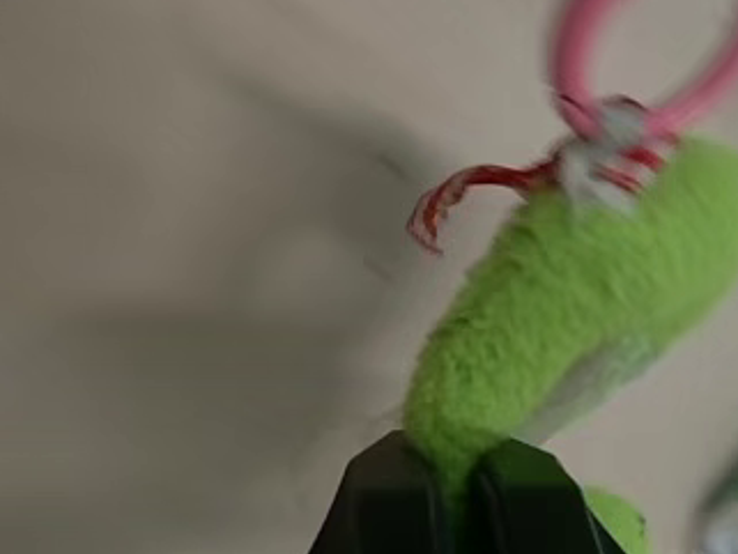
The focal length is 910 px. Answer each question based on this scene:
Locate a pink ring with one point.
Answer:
(658, 17)

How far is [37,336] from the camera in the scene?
4.24 inches

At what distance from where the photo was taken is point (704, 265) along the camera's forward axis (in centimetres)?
9.3

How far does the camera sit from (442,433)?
0.08 meters

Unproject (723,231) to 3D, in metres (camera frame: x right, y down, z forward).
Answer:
(0.036, -0.005, 0.094)

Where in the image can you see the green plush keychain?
[585, 309]

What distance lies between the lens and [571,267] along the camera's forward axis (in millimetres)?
91

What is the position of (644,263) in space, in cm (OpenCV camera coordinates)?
(2.7, -0.1, 9.1)

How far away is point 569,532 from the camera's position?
0.07 m

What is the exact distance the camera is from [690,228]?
92 millimetres

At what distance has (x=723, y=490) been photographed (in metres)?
0.42

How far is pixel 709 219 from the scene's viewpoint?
0.305ft
